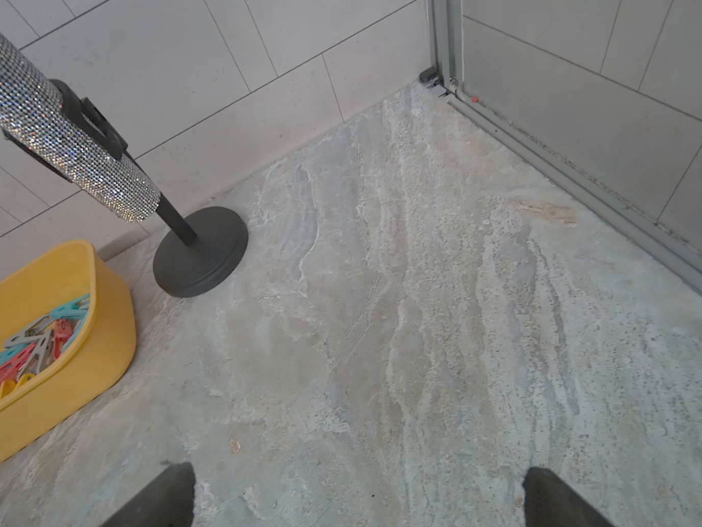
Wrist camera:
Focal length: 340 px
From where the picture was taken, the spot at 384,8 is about 42.7 cm away.
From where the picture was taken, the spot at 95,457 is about 29.5 cm away.
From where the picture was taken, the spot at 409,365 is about 25.7 cm away.
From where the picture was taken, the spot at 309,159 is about 44.6 cm away.
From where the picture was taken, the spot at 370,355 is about 27.1 cm away.
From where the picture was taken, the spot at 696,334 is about 21.4 cm away.
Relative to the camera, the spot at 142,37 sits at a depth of 36.3 cm.
